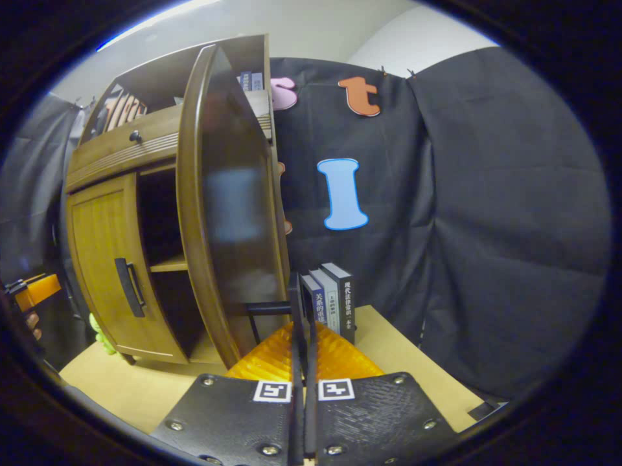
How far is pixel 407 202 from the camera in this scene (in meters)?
0.809

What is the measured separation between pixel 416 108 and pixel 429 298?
1.115 m

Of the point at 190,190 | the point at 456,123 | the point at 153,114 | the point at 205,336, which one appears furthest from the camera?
the point at 456,123

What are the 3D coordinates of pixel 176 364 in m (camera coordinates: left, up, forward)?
(0.414, -0.465, 0.417)

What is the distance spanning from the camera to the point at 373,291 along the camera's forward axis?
0.825 meters

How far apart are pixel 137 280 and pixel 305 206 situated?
0.608 metres

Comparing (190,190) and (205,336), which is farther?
(205,336)

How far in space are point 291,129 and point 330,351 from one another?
85.5 centimetres

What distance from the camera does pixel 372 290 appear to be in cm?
82.4

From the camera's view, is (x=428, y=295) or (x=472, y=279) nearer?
(x=472, y=279)

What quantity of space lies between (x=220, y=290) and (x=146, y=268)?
1.137 ft

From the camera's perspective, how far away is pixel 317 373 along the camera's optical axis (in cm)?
7.1

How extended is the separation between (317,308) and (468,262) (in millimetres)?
664

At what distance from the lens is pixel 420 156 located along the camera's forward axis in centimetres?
80.4

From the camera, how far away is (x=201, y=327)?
51.0cm

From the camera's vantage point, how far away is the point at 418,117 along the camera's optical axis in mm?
788

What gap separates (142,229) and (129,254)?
0.217 ft

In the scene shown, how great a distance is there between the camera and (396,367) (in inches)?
15.73

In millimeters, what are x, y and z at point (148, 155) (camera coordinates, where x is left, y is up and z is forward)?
(315, 175, 285)

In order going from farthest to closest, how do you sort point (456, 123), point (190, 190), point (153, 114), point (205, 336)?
point (456, 123) → point (205, 336) → point (153, 114) → point (190, 190)

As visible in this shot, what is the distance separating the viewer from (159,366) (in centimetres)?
39.4

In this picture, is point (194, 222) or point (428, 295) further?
point (428, 295)

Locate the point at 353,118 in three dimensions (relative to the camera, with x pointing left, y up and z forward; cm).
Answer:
(-19.2, 57.2, 77.6)
